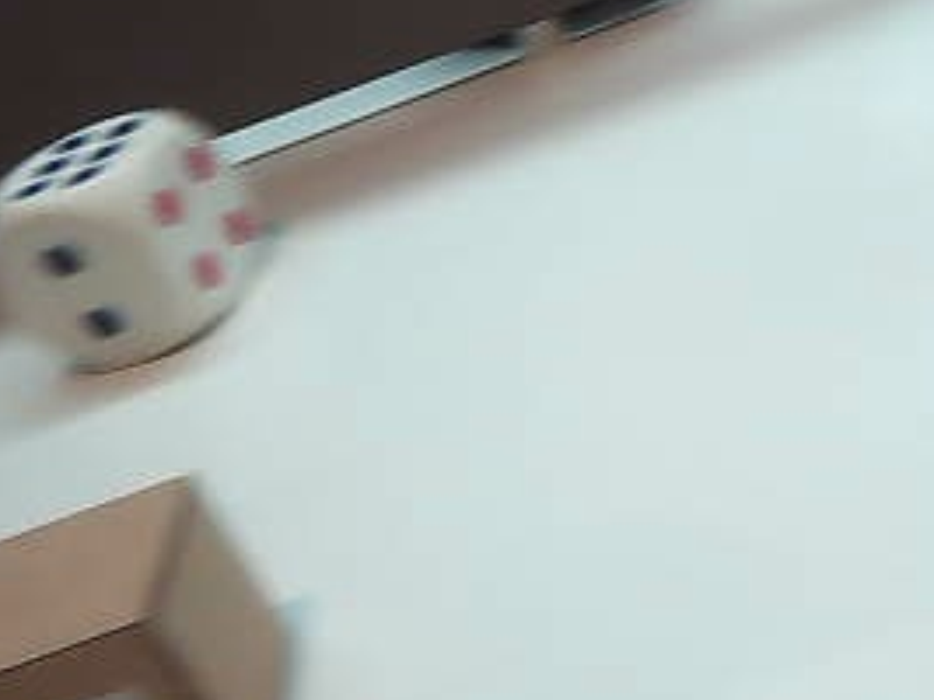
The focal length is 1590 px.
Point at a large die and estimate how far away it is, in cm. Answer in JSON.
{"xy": [120, 232], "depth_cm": 64.0}
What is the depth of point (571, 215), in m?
0.65
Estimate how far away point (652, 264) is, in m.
0.59
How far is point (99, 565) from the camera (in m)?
0.43
